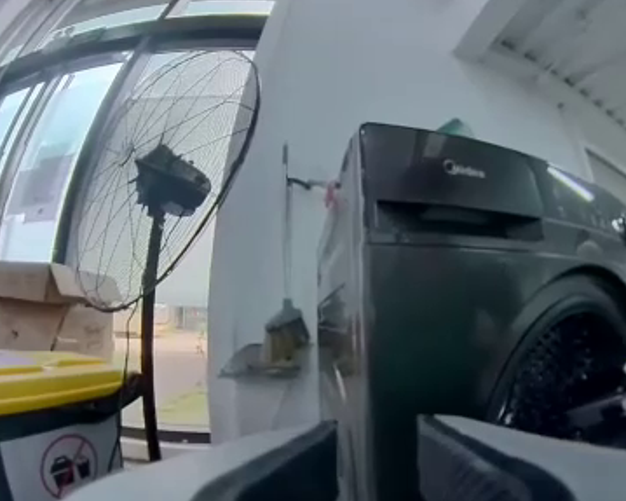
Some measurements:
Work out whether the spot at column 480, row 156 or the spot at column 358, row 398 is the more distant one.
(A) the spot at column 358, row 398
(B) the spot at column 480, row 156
B
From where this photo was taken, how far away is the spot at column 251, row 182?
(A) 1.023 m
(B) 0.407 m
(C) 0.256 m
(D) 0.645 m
A
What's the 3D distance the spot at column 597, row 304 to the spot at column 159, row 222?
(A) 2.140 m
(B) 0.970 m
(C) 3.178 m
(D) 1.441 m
B
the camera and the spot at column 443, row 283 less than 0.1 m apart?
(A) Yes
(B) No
B
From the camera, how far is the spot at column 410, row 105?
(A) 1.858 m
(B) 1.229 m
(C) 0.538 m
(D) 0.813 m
B
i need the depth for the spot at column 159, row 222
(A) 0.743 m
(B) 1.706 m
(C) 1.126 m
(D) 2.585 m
A
